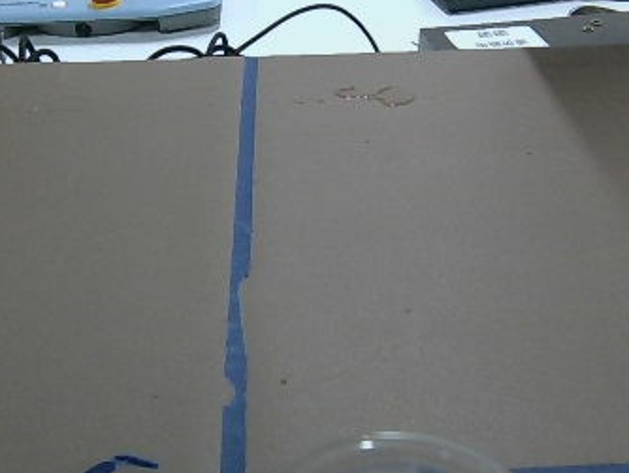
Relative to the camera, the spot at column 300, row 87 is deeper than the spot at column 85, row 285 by 18 cm.
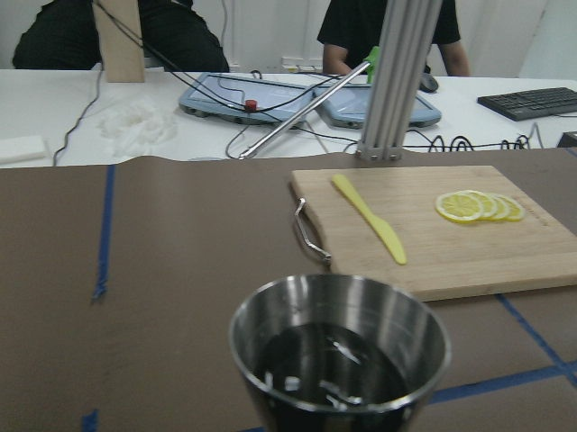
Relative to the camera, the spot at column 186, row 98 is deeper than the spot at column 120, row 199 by 45 cm.
